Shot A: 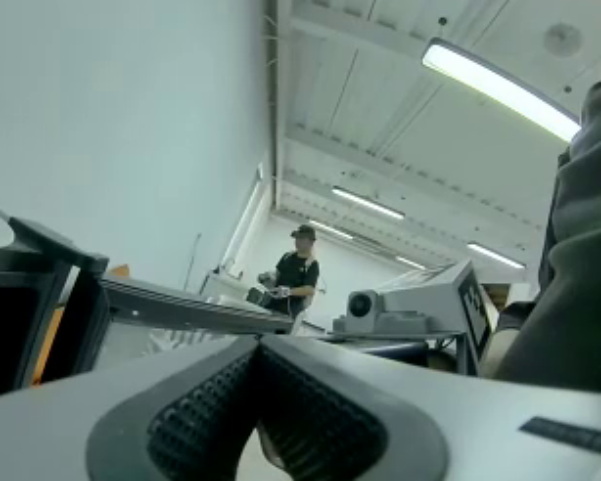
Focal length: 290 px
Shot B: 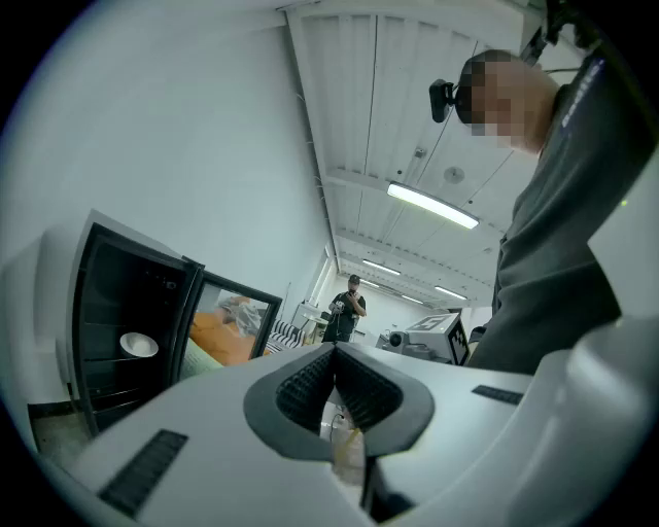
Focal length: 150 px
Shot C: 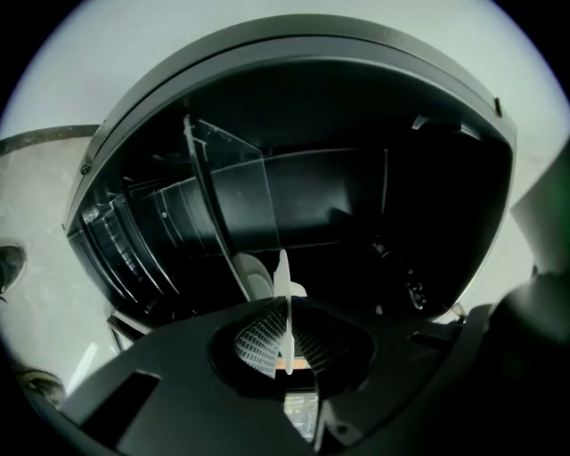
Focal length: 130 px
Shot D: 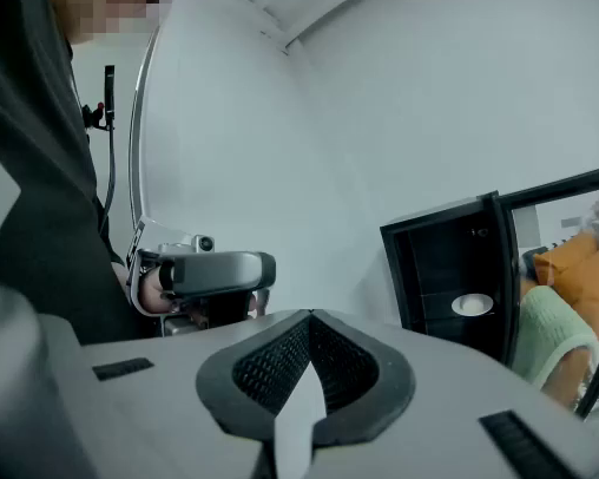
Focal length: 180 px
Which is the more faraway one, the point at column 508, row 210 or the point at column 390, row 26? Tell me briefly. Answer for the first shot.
The point at column 508, row 210 is further away.
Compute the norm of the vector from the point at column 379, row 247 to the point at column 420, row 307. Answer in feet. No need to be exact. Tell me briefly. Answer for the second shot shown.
About 10 feet.
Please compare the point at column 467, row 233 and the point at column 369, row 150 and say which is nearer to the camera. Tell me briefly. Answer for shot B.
That would be the point at column 369, row 150.
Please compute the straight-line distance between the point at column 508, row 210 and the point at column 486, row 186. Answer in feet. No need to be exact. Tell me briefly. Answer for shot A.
It comes to 2 feet.
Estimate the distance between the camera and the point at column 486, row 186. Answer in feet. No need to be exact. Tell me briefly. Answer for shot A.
Maybe 11 feet.
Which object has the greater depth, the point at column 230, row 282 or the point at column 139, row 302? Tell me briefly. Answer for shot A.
The point at column 230, row 282 is more distant.
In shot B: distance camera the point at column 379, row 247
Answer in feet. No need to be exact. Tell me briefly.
That's 12 feet.
